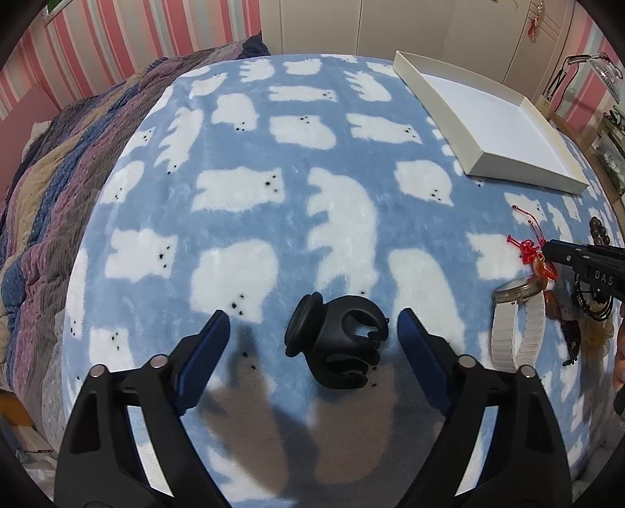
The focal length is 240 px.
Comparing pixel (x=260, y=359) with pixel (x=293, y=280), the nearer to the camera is pixel (x=260, y=359).
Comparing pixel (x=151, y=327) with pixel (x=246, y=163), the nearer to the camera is pixel (x=151, y=327).
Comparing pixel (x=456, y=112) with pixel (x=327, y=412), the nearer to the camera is pixel (x=327, y=412).
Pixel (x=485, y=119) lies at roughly 0.25 metres from the camera.
